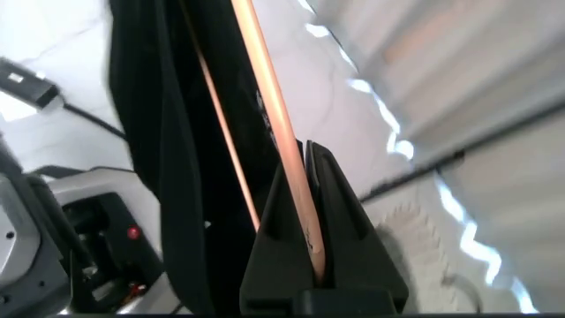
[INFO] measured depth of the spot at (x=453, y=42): 46 inches
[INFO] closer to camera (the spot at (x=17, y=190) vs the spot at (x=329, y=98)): The spot at (x=17, y=190)
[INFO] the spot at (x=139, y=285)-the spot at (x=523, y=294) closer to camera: The spot at (x=139, y=285)
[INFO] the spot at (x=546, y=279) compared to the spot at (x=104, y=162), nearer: The spot at (x=104, y=162)
